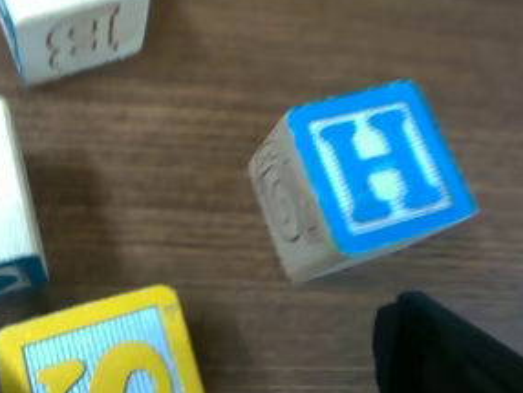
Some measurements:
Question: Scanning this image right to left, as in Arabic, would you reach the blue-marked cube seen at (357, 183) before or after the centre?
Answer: Before.

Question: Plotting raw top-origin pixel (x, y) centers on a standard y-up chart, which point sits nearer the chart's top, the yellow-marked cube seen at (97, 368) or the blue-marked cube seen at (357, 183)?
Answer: The yellow-marked cube.

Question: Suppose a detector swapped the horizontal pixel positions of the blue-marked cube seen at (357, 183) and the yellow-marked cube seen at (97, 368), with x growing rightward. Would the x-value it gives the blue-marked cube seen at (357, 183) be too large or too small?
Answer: Too small.

